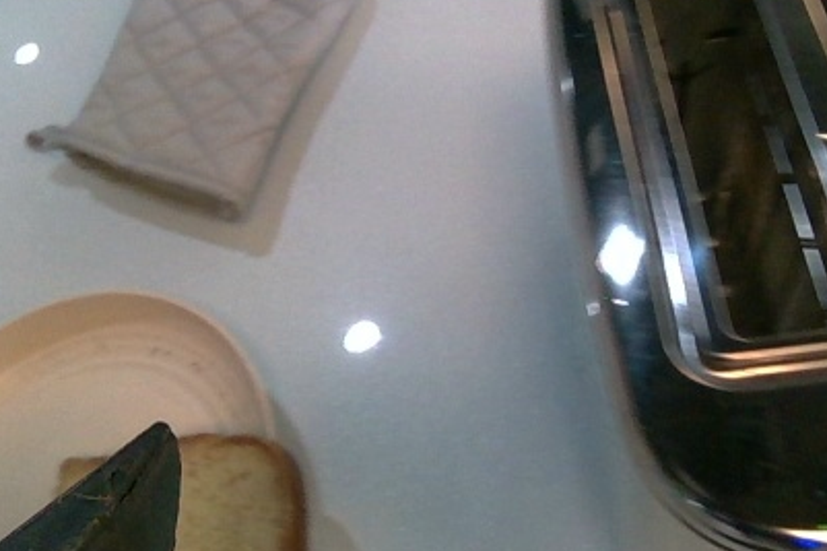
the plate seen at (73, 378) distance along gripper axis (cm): 27.6
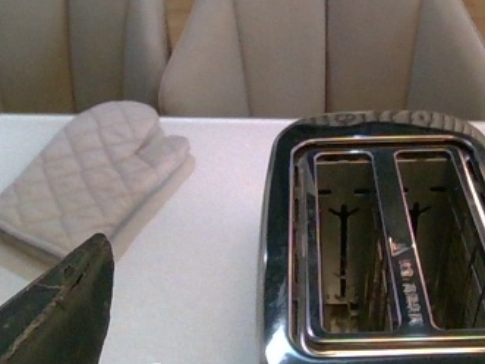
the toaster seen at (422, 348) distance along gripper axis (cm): 9.9
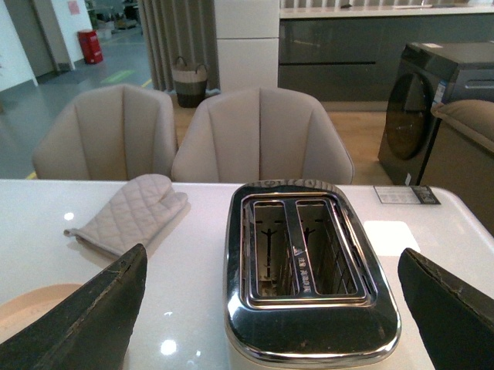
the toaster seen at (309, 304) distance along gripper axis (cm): 9.9
